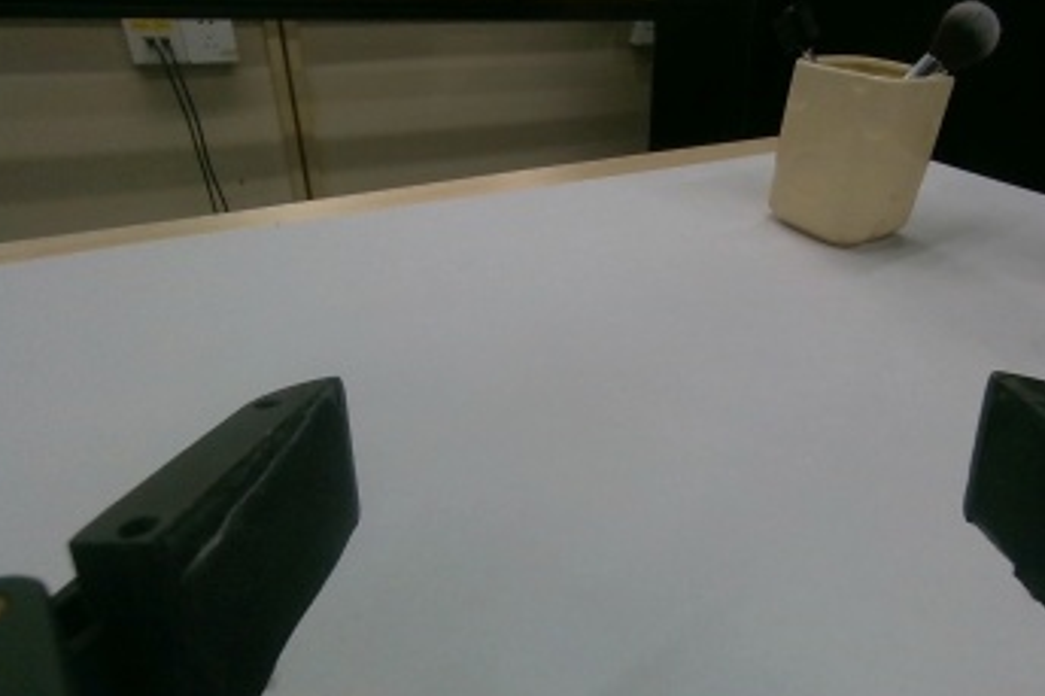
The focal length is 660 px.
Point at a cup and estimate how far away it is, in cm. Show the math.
Pixel: (861, 113)
Edge pixels: (781, 130), (925, 169)
Span in pixels = √((925 − 781)² + (169 − 130)²) = 149 px
Physical span ≈ 9.8 cm
Depth = focal length × physical span ÷ span in pixels = 660 × 9.8 ÷ 149 = 43.4 cm
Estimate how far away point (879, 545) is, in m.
0.225
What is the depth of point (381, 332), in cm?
31.7
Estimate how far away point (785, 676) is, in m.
0.182
